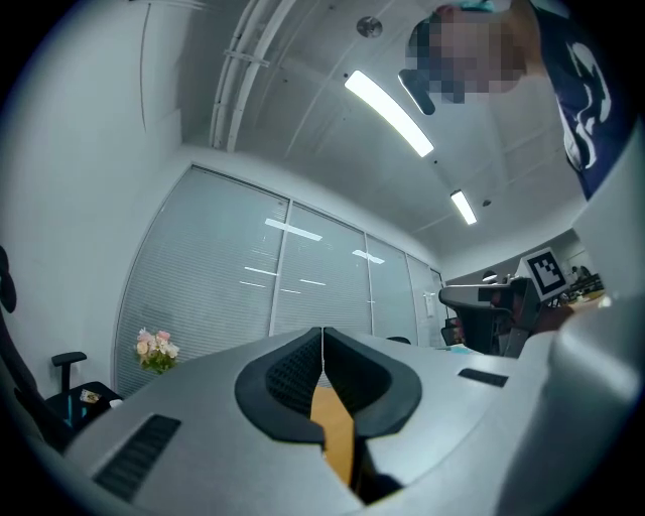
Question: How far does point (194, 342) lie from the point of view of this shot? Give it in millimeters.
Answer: 721

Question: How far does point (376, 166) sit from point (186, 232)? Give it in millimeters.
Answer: 2893

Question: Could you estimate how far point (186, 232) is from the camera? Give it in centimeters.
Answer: 91.3

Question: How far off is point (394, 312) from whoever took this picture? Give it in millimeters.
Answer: 1869

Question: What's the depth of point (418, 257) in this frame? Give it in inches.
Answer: 116.1

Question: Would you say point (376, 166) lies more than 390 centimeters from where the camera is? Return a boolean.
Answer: false

